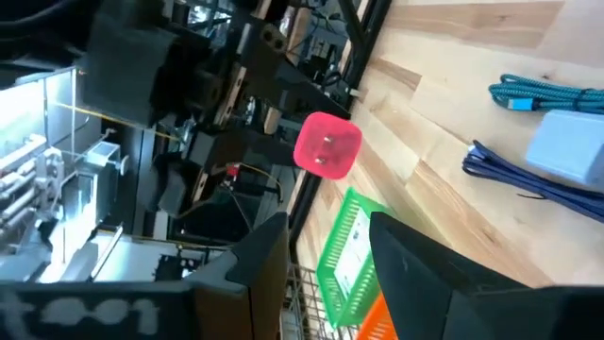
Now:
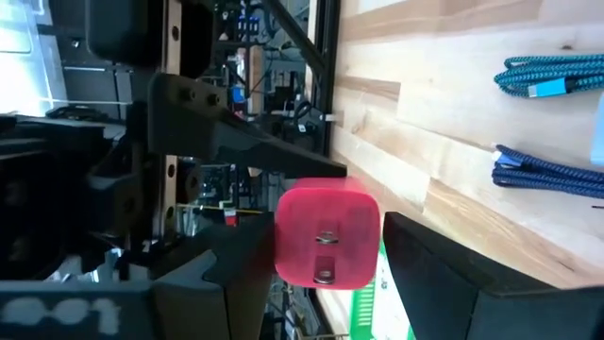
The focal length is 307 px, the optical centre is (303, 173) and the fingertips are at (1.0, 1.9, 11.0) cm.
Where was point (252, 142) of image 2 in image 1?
[301, 79]
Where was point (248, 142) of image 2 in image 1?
[298, 78]
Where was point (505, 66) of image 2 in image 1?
[500, 80]
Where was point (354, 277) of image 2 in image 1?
[336, 166]
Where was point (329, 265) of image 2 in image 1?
[325, 158]
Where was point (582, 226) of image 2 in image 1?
[510, 210]
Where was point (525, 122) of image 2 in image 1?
[499, 127]
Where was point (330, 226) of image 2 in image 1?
[333, 136]
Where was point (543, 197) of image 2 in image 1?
[492, 185]
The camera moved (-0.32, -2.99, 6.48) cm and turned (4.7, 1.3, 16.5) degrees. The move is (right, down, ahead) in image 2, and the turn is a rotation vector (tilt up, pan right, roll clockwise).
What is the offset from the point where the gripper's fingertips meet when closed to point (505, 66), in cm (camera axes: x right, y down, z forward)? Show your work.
Match in image 1: (500, 80)
Lens distortion: small
Corrected for the turn = (500, 80) rotated by (-4.7, -1.3, -16.5) degrees = (456, 59)
Shift in x = 456 - 505 = -49 px
Pixels from centre = 456 - 303 = 153 px
Depth = (focal length × move right - pixels from centre × move ahead) / shift = (307 × (-0.32) - 153 × 6.48) / (-49) = (-98.24 - 991.44) / (-49) = -1089.68 / (-49) = 22.2 cm
Right of the camera ≈ 14.8 cm
Down from the camera ≈ -7.8 cm
From the fingertips = (right, down, depth) - fingertips = (14.8, -7.8, 22.2) - (1.0, 1.9, 11.0) = (13.8, -9.7, 11.2) cm
Would the fingertips close on that exact spot? no
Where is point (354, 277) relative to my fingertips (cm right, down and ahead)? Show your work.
Match in image 1: (336, 166)
Lens distortion: small
Corrected for the turn = (336, 166) rotated by (-4.7, -1.3, -16.5) degrees = (329, 183)
Shift in y = 183 - 277 = -94 px
Pixels from centre = 183 - 173 = 10 px
Depth = (focal length × move down - pixels from centre × move ahead) / shift = (307 × (-2.99) - 10 × 6.48) / (-94) = (-917.93 - 64.8) / (-94) = -982.73 / (-94) = 10.5 cm
Right of the camera = (x - centre x) × depth / focal length = (354 - 303) × 10.5 / 307 = 1.7 cm
Down from the camera = (y - centre y) × depth / focal length = (277 - 173) × 10.5 / 307 = 3.6 cm
From the fingertips = (right, down, depth) - fingertips = (1.7, 3.6, 10.5) - (1.0, 1.9, 11.0) = (0.7, 1.7, -0.5) cm
Would the fingertips close on that exact spot? maybe
